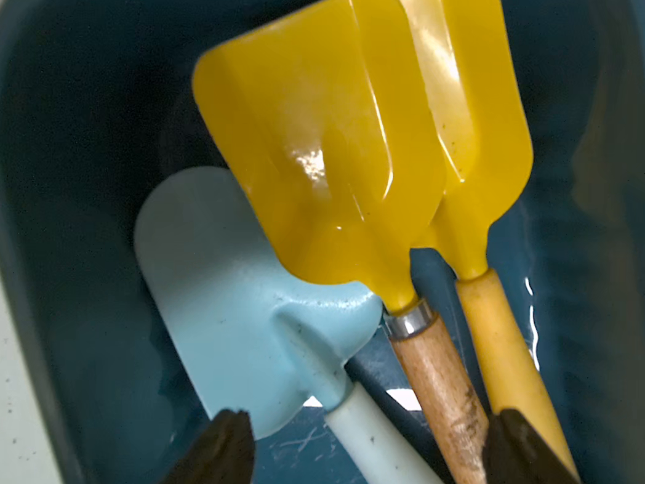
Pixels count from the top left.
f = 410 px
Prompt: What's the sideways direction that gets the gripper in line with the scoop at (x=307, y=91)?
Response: left

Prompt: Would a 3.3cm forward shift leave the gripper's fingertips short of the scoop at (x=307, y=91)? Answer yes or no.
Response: yes

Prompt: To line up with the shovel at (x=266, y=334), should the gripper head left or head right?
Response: left

